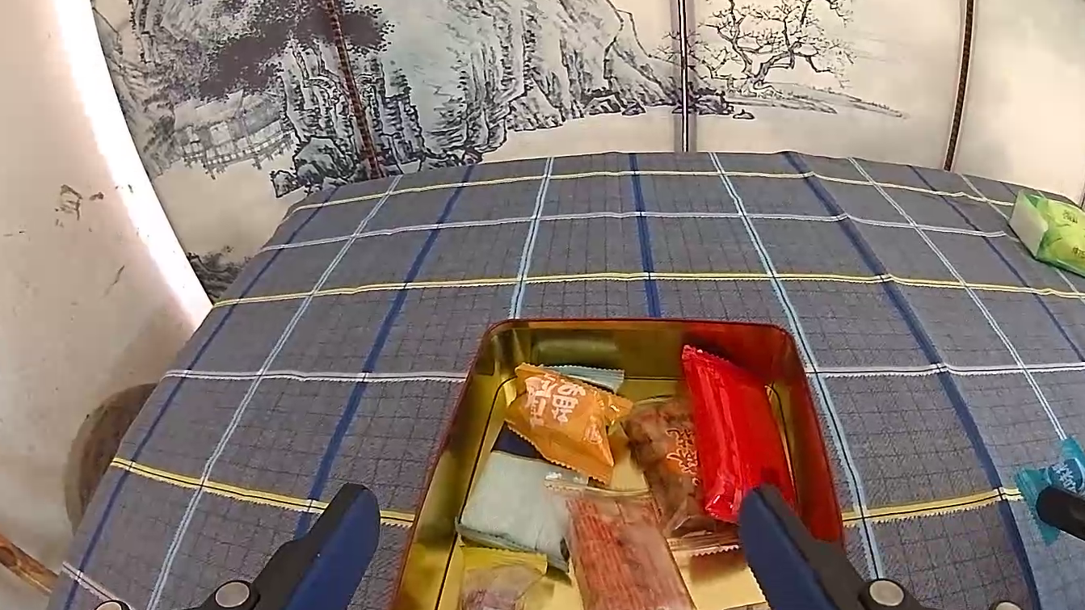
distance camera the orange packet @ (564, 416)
Around 9.2 in.
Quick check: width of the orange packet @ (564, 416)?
Around 2.1 in.
